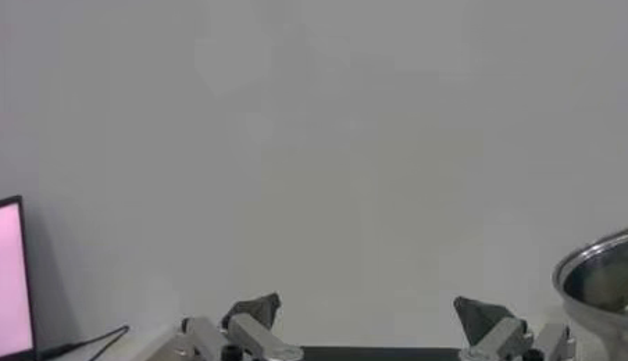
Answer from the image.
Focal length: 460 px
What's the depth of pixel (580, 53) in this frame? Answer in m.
~0.587 meters
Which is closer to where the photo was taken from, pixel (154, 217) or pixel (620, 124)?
Pixel (620, 124)
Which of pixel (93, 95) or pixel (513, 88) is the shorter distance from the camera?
Pixel (513, 88)
